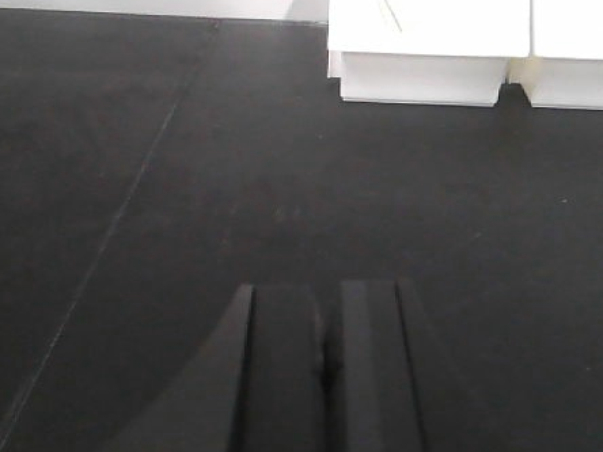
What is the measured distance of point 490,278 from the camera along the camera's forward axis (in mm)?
374

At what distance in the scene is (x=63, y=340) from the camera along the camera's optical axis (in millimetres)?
337

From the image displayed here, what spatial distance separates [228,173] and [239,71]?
17.9 centimetres

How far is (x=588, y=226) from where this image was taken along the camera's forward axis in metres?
0.413

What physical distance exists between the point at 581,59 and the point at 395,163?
0.557 feet

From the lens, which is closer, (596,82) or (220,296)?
(220,296)

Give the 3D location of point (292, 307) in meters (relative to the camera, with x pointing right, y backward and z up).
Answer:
(-0.001, -0.107, -0.013)

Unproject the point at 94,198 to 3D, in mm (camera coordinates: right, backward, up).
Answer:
(-133, -435, 18)

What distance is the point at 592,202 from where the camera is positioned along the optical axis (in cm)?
43.4

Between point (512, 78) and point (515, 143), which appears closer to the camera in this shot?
point (515, 143)

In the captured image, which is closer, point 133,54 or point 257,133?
point 257,133

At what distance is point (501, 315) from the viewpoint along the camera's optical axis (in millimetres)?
351

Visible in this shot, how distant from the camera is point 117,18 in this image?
71.7 centimetres

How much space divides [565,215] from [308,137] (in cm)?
19.1

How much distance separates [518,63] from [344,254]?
0.876 feet

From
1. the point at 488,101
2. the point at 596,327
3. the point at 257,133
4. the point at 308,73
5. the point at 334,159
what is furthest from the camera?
the point at 308,73

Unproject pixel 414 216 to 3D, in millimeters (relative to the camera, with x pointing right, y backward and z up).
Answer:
(72, -421, 6)

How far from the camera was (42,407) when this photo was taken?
0.998ft

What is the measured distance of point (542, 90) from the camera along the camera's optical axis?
0.535 m

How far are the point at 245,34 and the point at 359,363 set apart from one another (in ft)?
2.075

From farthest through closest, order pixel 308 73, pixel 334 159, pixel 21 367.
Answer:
pixel 308 73, pixel 334 159, pixel 21 367

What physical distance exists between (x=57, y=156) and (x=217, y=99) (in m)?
0.141

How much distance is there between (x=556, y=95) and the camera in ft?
1.761
